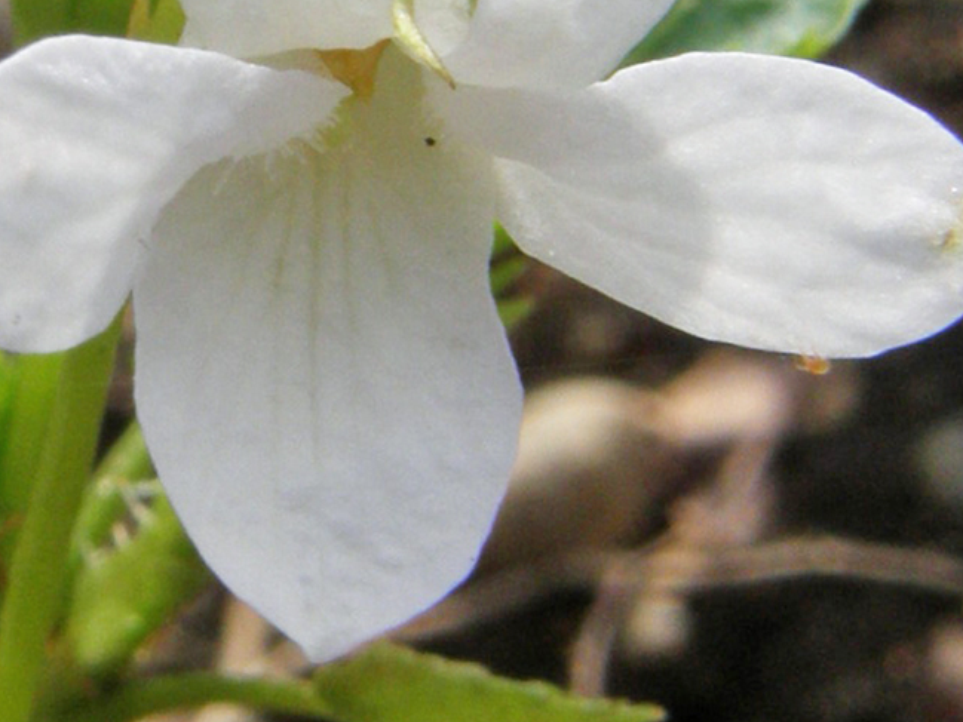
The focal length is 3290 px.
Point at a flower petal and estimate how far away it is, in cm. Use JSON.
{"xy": [333, 368], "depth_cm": 6.3}
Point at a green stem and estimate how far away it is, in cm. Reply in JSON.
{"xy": [31, 599], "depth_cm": 7.2}
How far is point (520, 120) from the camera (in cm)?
6.1
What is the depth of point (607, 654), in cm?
10.0
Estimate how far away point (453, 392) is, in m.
0.063
